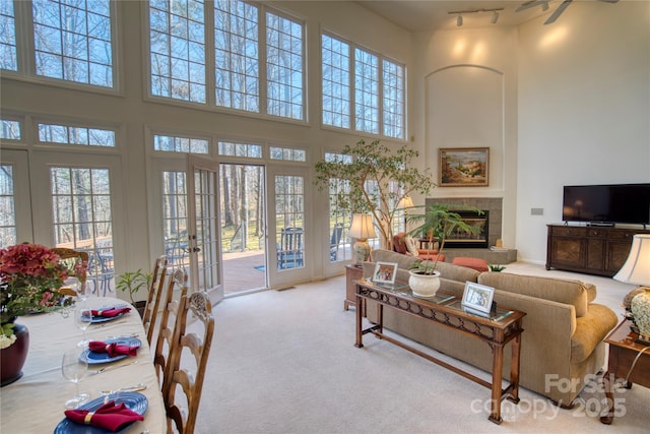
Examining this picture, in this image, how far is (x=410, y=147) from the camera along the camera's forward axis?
7812 millimetres

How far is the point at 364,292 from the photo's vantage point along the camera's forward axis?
312 centimetres

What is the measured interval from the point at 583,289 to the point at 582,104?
581cm

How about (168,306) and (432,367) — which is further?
(432,367)

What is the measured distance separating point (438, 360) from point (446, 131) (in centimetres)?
634

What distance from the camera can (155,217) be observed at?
4.20 m

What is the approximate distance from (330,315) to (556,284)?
8.16 feet

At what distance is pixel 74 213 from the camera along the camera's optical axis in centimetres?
372

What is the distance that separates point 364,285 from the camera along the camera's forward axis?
306 centimetres

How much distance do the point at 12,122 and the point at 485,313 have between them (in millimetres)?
4904

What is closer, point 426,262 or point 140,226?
point 426,262

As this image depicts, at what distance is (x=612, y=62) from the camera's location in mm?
5910

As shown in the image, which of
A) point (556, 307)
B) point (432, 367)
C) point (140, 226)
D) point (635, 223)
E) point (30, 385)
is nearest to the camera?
point (30, 385)

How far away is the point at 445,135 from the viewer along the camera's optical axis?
25.3 feet

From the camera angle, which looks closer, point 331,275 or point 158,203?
point 158,203

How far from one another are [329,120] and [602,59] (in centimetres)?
534

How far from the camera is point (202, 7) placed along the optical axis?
4.56 m

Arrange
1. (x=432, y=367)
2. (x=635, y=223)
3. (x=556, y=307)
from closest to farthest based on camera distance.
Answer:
(x=556, y=307)
(x=432, y=367)
(x=635, y=223)

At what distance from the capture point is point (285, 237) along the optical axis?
555 cm

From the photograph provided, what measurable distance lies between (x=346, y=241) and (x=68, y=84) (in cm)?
488

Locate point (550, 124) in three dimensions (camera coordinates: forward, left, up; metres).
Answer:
(6.73, -4.82, 1.97)

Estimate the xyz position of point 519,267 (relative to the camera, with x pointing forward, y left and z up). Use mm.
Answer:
(6727, -4148, -1083)

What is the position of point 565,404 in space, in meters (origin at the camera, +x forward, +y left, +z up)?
(2.24, -1.70, -1.32)
